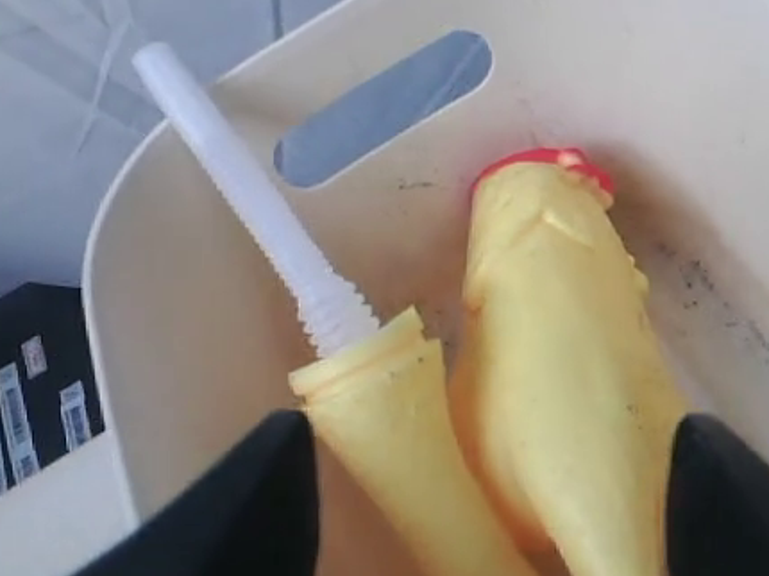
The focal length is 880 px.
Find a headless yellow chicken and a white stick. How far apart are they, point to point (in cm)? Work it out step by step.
Headless yellow chicken: at (560, 333), depth ~ 24.2 cm
White stick: at (247, 190), depth ~ 23.1 cm
Offset across the image ~ 9.2 cm
Depth offset = 24.2 - 23.1 = 1.1 cm
Distance = sqrt(offset across the image**2 + depth offset**2) = sqrt(9.2**2 + 1.1**2) = 9.3 cm
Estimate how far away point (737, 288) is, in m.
0.315
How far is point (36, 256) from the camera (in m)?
0.527
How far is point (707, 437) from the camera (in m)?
0.107
